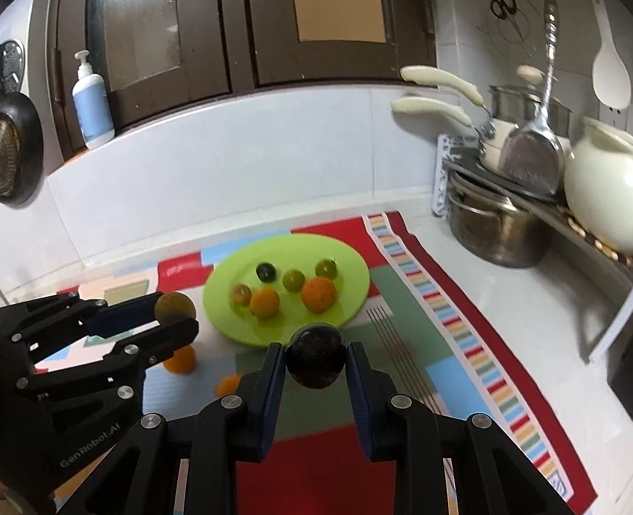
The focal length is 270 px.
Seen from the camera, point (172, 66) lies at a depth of 13.1 inches.
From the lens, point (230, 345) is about 11.3 inches away.
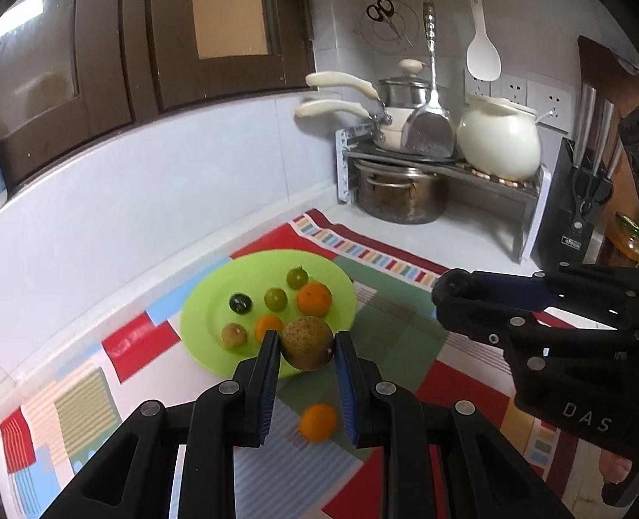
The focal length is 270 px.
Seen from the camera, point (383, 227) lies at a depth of 19.0 inches.
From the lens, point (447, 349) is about 10.1 inches away.
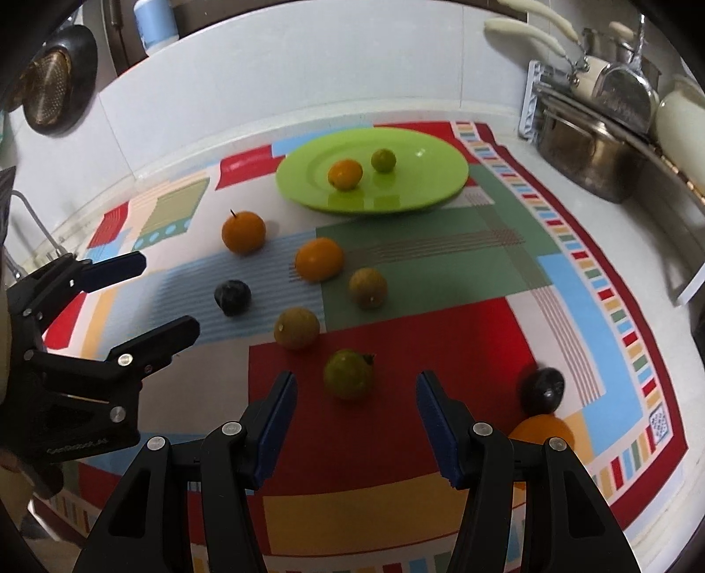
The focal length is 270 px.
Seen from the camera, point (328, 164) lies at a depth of 11.9 inches.
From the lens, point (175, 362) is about 6.7 inches away.
